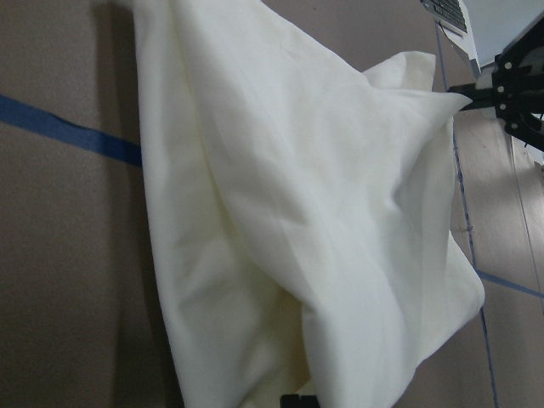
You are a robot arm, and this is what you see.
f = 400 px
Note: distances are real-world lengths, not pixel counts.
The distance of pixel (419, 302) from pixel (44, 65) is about 26 cm.
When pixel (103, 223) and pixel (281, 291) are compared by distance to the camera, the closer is pixel (103, 223).
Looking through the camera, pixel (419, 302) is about 28 cm away.
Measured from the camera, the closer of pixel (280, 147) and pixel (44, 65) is pixel (44, 65).
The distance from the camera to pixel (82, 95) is 16 cm.
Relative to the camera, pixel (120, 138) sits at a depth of 17 cm.
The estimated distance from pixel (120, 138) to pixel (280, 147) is 7 cm.
